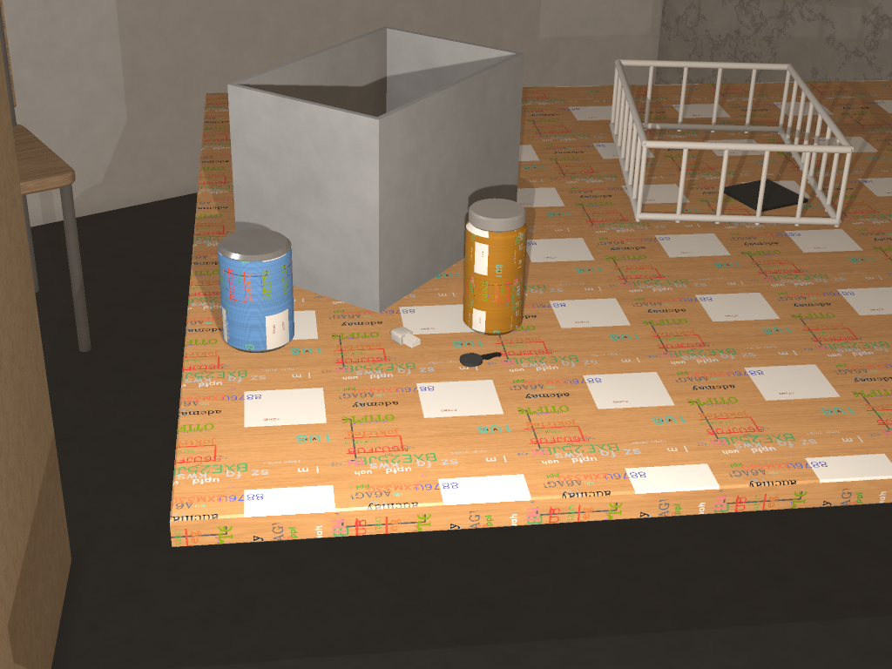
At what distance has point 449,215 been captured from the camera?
59.81 inches

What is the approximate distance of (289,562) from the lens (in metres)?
2.518

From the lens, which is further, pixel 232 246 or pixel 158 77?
pixel 158 77

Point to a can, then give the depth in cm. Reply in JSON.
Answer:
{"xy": [256, 290], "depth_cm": 132.2}

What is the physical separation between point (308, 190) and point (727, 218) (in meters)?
0.565

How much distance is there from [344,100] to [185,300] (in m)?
1.959

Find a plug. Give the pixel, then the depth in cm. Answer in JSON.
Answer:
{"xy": [404, 337], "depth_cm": 137.7}

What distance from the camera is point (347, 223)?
1.420 meters

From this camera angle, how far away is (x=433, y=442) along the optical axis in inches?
47.94

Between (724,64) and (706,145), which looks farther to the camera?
(724,64)

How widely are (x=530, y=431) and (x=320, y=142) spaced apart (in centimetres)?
39.4

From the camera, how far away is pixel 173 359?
3.205 m

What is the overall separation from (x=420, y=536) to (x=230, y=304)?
1.343 metres

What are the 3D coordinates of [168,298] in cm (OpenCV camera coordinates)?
(-73.2, -9.5, 349.5)

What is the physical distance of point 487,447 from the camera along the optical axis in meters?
1.212

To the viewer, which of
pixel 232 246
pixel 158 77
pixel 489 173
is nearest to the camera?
pixel 232 246

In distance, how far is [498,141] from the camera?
1.573 m

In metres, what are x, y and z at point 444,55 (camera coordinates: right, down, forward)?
(-0.002, -0.342, 1.622)

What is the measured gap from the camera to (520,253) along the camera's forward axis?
1.367m
